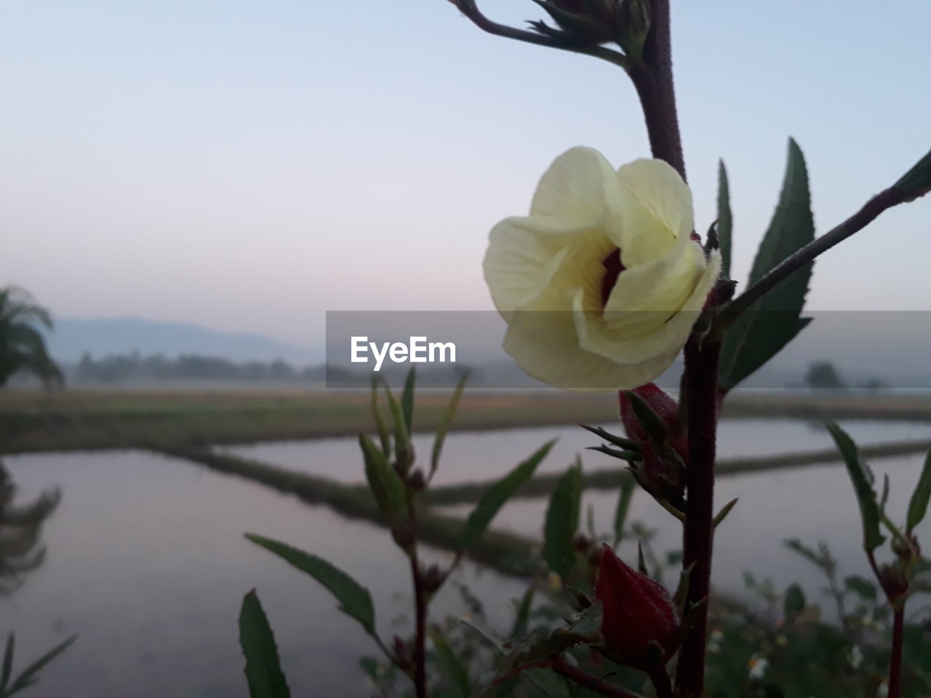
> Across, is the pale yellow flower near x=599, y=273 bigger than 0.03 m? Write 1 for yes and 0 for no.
1
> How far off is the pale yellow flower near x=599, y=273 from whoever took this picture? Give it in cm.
24.4 cm.
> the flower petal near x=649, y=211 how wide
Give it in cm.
2.9 cm.
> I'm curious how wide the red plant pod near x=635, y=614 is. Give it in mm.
23 mm.
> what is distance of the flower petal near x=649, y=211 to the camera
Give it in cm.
23.4 cm.
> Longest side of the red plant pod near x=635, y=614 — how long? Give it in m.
0.040 m.
